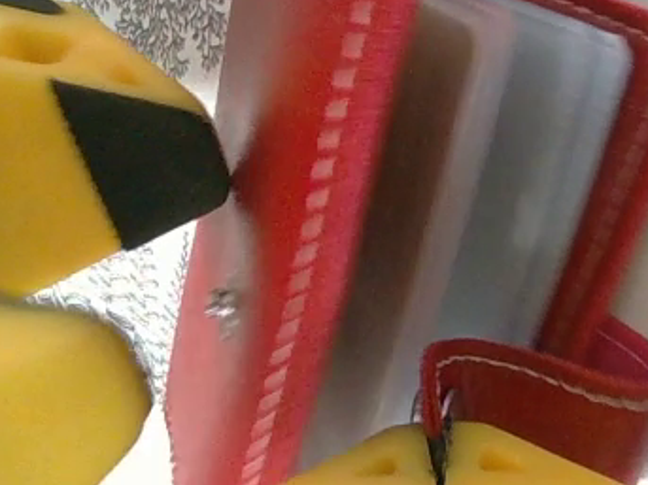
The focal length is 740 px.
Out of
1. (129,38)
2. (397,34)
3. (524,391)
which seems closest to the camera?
(397,34)

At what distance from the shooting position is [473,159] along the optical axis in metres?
0.091

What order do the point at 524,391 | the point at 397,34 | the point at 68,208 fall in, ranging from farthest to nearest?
the point at 68,208 → the point at 524,391 → the point at 397,34

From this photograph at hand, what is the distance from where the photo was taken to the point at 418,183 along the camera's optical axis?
0.315ft

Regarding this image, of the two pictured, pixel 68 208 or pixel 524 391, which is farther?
pixel 68 208

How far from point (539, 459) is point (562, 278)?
2.8cm

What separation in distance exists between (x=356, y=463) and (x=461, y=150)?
0.039 meters

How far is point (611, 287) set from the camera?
9.6 centimetres

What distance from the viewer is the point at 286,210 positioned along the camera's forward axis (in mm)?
86

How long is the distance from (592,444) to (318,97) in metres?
0.055

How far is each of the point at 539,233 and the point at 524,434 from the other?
1.03 inches

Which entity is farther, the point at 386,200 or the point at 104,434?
the point at 386,200

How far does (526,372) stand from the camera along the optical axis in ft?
0.297

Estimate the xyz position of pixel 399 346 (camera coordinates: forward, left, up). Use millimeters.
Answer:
(103, -11, -14)

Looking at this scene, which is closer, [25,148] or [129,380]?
[129,380]

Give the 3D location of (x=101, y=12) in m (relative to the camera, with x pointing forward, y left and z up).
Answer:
(0.193, 0.056, 0.059)

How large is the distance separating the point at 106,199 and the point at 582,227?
68 millimetres

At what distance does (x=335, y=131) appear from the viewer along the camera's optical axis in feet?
0.245

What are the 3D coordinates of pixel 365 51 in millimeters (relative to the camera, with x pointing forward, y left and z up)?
(70, -4, 18)

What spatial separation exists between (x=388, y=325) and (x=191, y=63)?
9.0cm

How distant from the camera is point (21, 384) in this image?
0.224 feet

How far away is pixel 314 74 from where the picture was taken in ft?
0.259

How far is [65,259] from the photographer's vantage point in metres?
0.120
